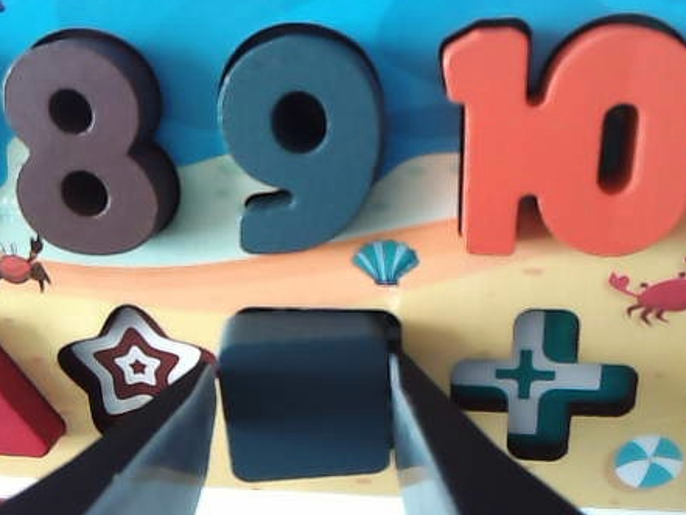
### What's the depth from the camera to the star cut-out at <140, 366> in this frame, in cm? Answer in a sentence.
From the lens, the star cut-out at <140, 366> is about 17.3 cm away.

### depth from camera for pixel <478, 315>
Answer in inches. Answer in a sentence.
In this image, the depth of pixel <478, 315> is roughly 6.1 in.

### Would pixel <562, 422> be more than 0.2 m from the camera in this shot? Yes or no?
No.

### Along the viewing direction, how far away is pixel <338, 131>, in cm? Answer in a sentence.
Along the camera's viewing axis, pixel <338, 131> is 13.4 cm out.

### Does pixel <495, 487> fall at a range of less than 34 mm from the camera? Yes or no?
No.

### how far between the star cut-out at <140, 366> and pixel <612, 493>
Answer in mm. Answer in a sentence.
As the crow flies, the star cut-out at <140, 366> to pixel <612, 493> is 117 mm.

